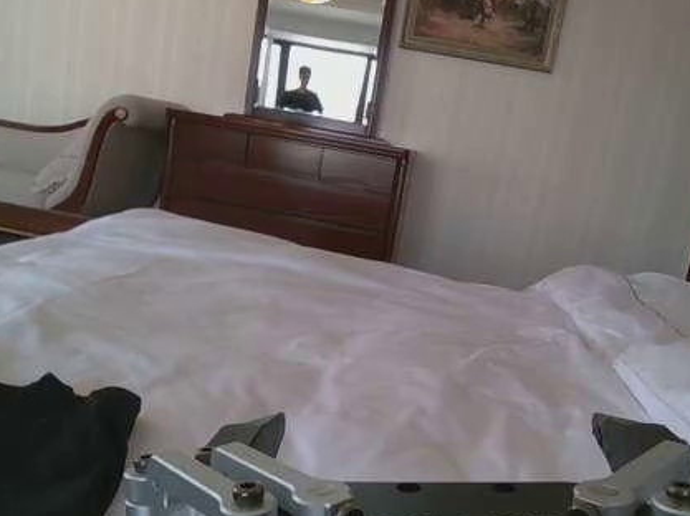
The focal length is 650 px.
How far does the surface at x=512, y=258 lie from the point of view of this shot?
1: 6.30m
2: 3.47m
2
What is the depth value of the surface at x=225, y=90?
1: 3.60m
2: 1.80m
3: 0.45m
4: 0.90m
1
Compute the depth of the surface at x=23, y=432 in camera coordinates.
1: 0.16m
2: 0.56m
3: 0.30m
2
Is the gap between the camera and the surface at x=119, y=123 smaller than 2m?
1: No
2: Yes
1
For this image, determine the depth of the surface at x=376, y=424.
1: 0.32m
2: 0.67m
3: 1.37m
2
